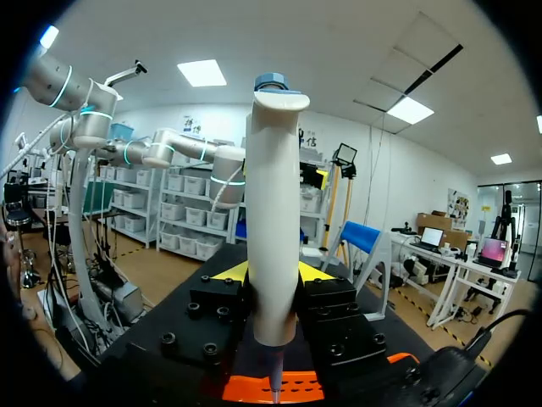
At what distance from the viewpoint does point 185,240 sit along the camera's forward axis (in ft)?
7.208

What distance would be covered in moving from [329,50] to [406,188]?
2.736m

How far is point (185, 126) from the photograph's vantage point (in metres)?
2.800

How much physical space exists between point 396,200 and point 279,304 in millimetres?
3432

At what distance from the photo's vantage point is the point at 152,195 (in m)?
2.307

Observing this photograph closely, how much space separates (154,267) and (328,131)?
3.272 m

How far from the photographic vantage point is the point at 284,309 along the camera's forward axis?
0.085 metres

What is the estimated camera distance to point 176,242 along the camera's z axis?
87.80 inches

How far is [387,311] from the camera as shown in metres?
0.403

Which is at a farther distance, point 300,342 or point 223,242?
point 223,242

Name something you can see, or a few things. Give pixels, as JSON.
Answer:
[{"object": "orange tray", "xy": [246, 387]}, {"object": "white pipette", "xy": [273, 211]}]

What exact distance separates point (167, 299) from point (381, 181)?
3.246 meters

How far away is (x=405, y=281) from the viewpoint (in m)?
1.936

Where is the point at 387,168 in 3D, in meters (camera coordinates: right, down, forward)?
(2.025, -0.544, 2.723)

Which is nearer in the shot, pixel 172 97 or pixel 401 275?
pixel 401 275

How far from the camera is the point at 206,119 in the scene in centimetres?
279.8

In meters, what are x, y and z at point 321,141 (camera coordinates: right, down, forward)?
(0.763, -0.938, 2.753)

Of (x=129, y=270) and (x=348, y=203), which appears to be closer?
(x=129, y=270)
